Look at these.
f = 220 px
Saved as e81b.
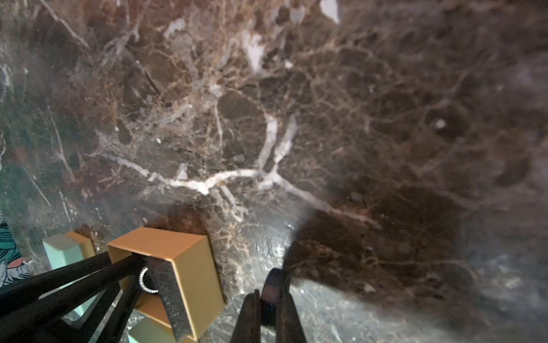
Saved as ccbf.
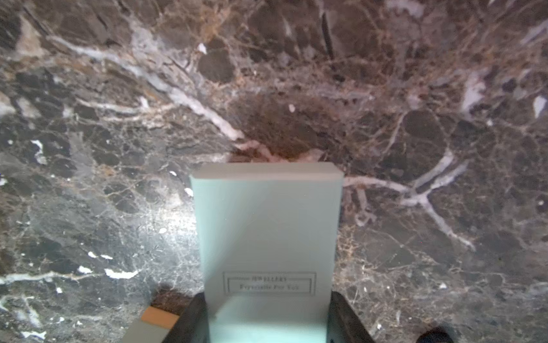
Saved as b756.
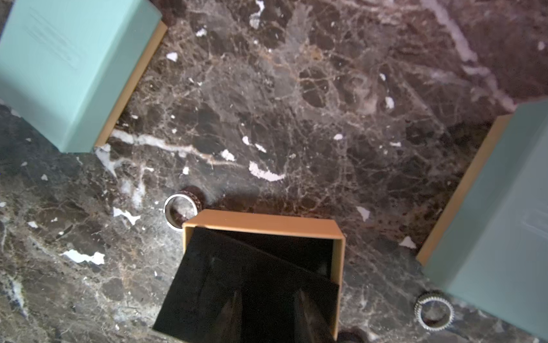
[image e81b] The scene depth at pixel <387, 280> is 85mm.
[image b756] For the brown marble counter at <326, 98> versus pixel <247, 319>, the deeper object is the brown marble counter at <326, 98>.
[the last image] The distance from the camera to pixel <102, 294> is 142mm.
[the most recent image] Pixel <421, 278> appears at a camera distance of 122mm.
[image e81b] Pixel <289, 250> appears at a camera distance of 104mm.
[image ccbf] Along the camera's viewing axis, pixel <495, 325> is 140mm out.
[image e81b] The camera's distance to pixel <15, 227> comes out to 425mm.
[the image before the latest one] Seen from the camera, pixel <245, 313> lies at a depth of 84mm.
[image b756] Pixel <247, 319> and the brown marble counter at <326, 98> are 105mm apart.
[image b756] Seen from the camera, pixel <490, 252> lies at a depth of 90mm.
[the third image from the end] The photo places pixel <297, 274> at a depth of 105mm.
